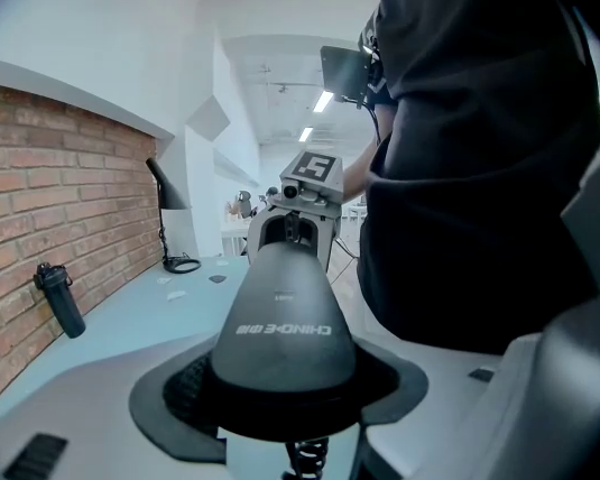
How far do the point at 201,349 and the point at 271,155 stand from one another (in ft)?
17.966

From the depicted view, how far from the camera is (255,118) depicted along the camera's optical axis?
11.075ft

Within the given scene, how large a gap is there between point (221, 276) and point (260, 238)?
493 mm

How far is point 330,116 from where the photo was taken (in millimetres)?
3356

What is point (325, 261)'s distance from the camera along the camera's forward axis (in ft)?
0.597

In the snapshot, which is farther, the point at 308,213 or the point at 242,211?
the point at 242,211

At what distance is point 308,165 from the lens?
0.783 ft

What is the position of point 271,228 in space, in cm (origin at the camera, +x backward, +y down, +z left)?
(-23.2, -1.7, 3.9)

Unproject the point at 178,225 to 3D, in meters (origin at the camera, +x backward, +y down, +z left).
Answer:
(-0.777, -0.082, 0.652)

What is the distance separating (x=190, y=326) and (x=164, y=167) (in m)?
0.831

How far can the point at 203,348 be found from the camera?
2.72 inches

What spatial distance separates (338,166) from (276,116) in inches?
167.10

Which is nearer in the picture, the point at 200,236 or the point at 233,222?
the point at 200,236

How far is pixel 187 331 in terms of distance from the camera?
317 mm

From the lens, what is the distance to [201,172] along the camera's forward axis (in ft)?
2.930

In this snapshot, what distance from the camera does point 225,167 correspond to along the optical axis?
190.8cm

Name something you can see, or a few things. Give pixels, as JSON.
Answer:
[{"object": "curly cord", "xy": [300, 477]}, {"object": "telephone", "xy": [284, 310]}]

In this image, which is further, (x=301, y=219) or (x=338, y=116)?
(x=338, y=116)
